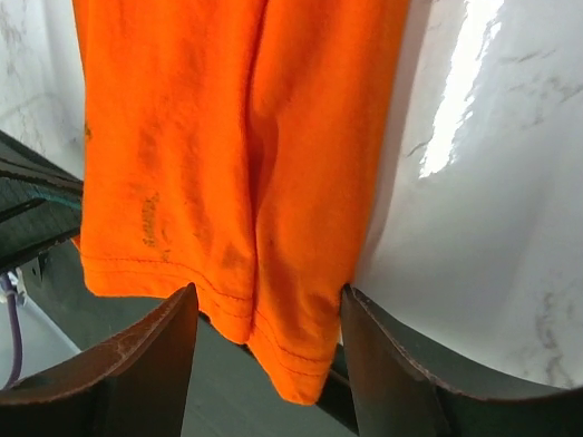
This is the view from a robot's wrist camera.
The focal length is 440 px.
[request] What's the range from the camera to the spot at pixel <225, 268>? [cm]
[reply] 16 centimeters
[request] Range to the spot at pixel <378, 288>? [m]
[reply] 0.14 meters
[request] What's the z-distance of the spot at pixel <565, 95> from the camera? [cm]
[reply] 10 centimeters
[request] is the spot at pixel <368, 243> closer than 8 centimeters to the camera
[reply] No
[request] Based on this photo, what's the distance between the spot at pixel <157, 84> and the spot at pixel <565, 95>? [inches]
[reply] 5 inches
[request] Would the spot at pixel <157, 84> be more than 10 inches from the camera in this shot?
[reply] No
